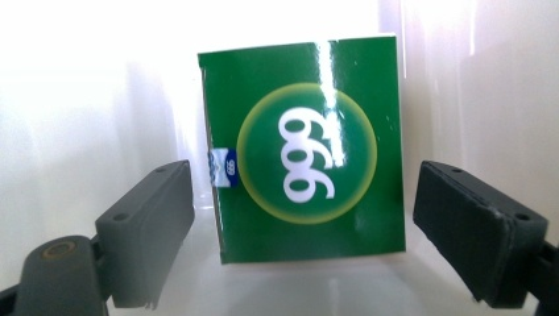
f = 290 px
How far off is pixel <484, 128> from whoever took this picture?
185 millimeters

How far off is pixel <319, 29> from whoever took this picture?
191 millimeters

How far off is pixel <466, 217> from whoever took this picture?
75 millimeters

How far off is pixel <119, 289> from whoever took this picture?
67 millimeters

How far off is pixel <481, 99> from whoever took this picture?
184 millimeters

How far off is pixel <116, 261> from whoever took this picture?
65 millimeters

